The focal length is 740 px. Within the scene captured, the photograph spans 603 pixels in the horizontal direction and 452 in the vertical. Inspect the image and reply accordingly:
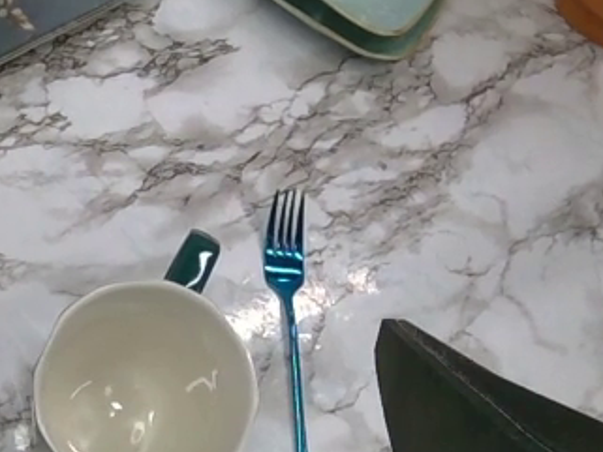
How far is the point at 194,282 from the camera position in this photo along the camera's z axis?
30.1cm

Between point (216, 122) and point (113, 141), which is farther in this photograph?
point (216, 122)

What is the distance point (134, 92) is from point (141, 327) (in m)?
0.179

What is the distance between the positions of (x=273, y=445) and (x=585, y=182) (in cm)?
29.8

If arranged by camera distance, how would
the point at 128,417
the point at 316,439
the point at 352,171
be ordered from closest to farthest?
the point at 128,417, the point at 316,439, the point at 352,171

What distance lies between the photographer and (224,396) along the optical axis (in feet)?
0.951

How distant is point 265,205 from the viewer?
1.435ft

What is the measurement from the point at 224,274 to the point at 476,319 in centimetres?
16.0

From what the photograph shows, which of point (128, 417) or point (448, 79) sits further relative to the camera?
point (448, 79)

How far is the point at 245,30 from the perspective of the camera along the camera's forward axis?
18.85 inches

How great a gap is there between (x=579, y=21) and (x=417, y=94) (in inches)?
6.45

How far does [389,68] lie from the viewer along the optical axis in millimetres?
512

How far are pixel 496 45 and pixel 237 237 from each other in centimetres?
26.1

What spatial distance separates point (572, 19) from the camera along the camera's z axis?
59.0 cm

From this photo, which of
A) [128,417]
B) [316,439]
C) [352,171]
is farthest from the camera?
[352,171]

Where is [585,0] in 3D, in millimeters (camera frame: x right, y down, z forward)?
(204, -164, 570)

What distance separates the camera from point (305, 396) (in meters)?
0.403

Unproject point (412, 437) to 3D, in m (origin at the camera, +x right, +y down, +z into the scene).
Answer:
(0.019, 0.037, 0.129)

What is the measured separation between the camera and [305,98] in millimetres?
477

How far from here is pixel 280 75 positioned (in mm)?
476

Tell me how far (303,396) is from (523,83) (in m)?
0.292

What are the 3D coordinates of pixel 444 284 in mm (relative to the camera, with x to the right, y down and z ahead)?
(86, 36, 465)
